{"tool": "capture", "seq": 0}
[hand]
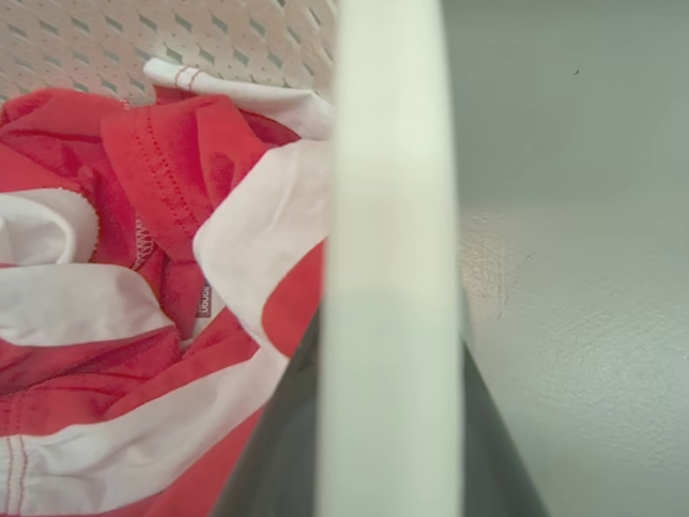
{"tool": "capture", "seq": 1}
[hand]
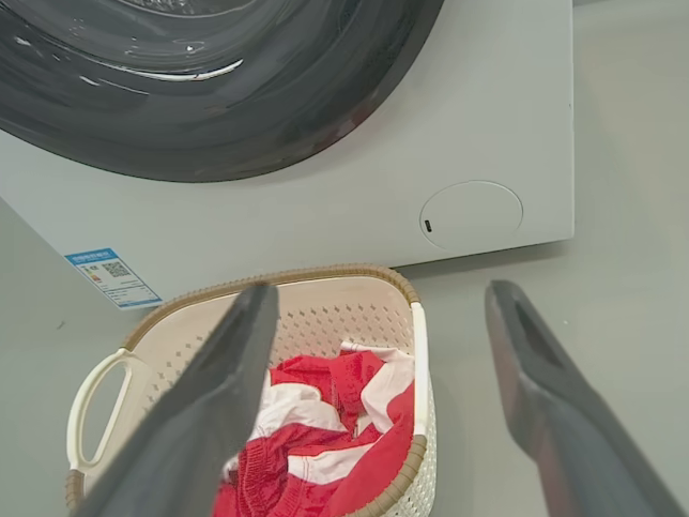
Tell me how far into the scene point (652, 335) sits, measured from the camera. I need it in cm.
Somewhere near 47 cm.
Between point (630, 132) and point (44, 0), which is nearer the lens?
Going with point (44, 0).
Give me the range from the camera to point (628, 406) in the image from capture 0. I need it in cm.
16 cm or so.
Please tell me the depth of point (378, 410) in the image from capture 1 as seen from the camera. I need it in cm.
I'd say 47 cm.
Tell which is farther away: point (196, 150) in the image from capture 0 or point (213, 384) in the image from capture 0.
Probably point (196, 150) in the image from capture 0.
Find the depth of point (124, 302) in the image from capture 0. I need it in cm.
Point (124, 302) in the image from capture 0 sits about 18 cm away.
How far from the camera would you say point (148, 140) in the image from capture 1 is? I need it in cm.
Roughly 50 cm from the viewpoint.
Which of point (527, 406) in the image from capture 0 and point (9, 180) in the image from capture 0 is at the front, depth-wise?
Point (527, 406) in the image from capture 0 is the nearer one.
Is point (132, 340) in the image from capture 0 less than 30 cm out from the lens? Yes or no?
yes
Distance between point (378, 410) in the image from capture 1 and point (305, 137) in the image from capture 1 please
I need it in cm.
The distance is about 25 cm.
